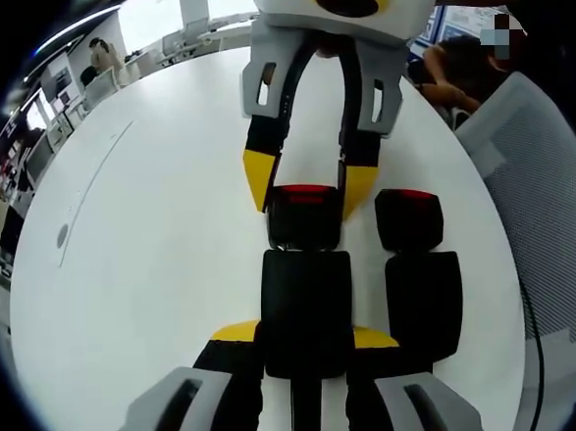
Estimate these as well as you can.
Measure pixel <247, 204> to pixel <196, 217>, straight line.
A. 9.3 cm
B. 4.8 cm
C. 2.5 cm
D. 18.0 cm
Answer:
B
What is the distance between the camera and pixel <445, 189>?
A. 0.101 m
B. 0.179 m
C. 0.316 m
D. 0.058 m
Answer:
B
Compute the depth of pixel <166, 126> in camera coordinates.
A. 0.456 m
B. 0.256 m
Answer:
B
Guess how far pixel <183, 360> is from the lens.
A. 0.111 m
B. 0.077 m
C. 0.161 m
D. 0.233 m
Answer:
A
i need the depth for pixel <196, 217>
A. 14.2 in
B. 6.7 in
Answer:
B
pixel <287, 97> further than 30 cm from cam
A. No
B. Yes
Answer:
A
